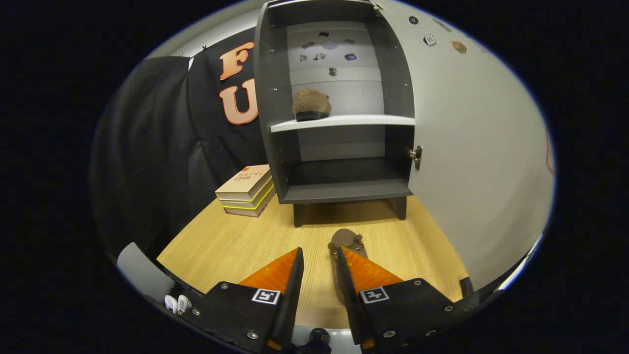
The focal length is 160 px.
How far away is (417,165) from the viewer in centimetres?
31.1

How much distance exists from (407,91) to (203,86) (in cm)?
114.1

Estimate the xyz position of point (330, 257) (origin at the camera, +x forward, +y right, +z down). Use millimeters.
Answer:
(340, 28, 198)

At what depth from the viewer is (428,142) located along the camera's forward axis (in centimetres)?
26.0

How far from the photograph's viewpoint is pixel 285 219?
0.48 meters

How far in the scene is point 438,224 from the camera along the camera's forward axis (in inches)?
9.16

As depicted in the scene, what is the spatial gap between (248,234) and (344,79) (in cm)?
68.8

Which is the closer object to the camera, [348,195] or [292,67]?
[348,195]

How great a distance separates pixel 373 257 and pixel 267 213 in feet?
1.22

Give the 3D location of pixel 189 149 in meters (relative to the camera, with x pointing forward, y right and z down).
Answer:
(0.744, -0.810, -0.246)

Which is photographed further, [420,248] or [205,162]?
[205,162]

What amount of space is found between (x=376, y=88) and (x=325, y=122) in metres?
0.38

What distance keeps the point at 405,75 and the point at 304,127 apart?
32.2cm

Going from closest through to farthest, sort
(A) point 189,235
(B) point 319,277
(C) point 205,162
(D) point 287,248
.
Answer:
1. (B) point 319,277
2. (D) point 287,248
3. (A) point 189,235
4. (C) point 205,162

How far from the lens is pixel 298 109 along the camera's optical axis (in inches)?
11.93

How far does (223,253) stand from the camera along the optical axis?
0.37 m

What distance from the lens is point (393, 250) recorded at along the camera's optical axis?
0.33 meters

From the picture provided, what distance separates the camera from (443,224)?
217 mm

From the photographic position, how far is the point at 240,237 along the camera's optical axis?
0.43 meters

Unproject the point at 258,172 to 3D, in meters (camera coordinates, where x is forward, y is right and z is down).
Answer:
(0.601, -0.236, -0.050)

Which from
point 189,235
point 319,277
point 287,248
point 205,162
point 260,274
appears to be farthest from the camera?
point 205,162

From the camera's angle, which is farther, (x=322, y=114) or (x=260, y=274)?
(x=322, y=114)

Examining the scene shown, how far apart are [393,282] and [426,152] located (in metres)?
0.30
